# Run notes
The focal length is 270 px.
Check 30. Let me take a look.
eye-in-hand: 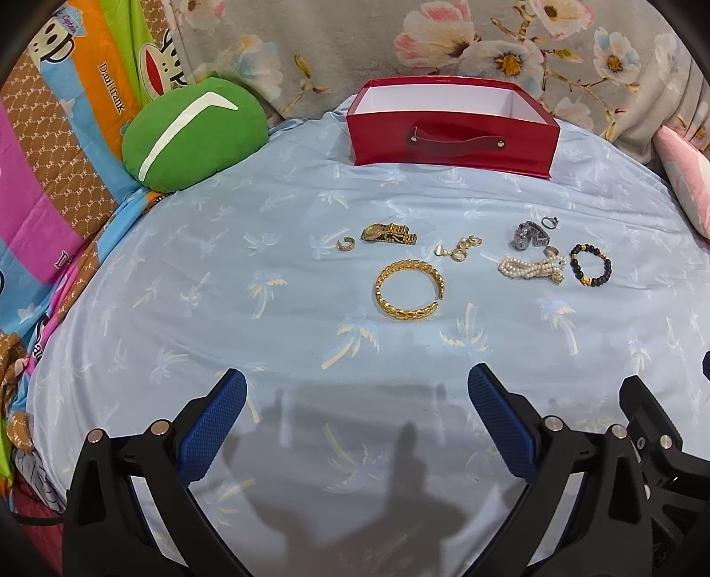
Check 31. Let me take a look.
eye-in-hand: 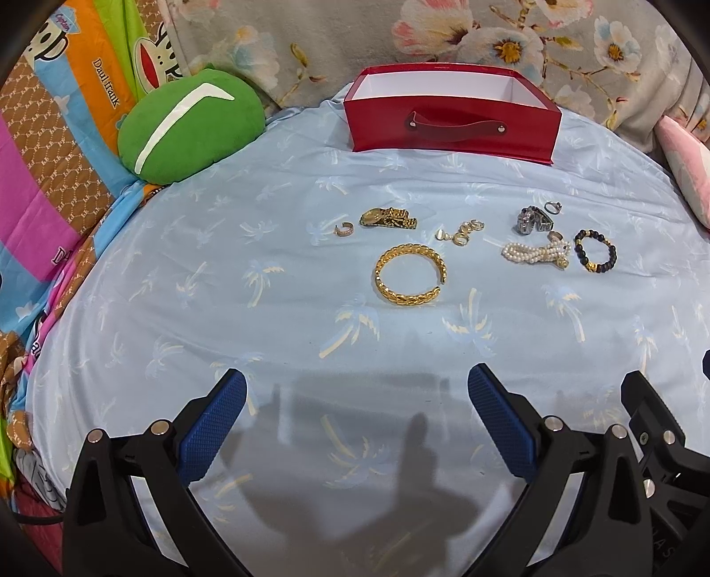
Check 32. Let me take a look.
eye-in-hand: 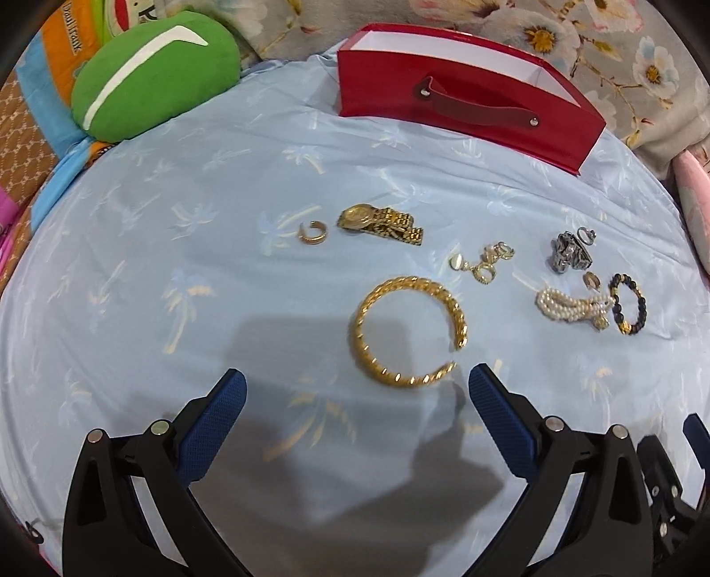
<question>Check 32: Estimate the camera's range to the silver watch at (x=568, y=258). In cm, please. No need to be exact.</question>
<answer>Seen from the camera, the silver watch at (x=568, y=258) lies at a depth of 15 cm.</answer>
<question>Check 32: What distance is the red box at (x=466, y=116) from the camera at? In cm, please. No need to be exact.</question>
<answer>From where the picture was taken, the red box at (x=466, y=116) is about 22 cm away.</answer>
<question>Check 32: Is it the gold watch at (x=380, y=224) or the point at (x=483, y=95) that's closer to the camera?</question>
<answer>Between the gold watch at (x=380, y=224) and the point at (x=483, y=95), the one closer to the camera is the gold watch at (x=380, y=224).</answer>
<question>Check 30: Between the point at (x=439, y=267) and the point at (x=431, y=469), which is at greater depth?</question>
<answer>Of the point at (x=439, y=267) and the point at (x=431, y=469), the one farther from the camera is the point at (x=439, y=267).</answer>
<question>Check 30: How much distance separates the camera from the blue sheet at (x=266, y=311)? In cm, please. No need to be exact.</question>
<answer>The distance between the lens and the blue sheet at (x=266, y=311) is 23 cm.</answer>
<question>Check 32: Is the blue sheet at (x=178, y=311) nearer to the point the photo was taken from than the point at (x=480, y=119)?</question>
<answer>Yes.</answer>
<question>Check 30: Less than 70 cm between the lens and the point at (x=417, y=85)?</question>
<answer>Yes.</answer>
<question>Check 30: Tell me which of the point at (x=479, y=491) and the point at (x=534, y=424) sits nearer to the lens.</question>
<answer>When the point at (x=479, y=491) and the point at (x=534, y=424) are compared by distance to the camera, the closer is the point at (x=534, y=424).</answer>
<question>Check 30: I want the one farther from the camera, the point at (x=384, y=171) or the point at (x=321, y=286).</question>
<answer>In terms of distance to the camera, between the point at (x=384, y=171) and the point at (x=321, y=286) the larger belongs to the point at (x=384, y=171).</answer>
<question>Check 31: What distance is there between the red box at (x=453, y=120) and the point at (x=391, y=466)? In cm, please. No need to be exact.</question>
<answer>In the real scene, the red box at (x=453, y=120) and the point at (x=391, y=466) are separated by 40 cm, point to point.</answer>
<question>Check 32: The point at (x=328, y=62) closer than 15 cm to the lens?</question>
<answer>No.</answer>
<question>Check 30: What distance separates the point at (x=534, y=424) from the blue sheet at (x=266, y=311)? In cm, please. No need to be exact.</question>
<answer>Going straight from the point at (x=534, y=424) to the blue sheet at (x=266, y=311) covers 21 cm.</answer>
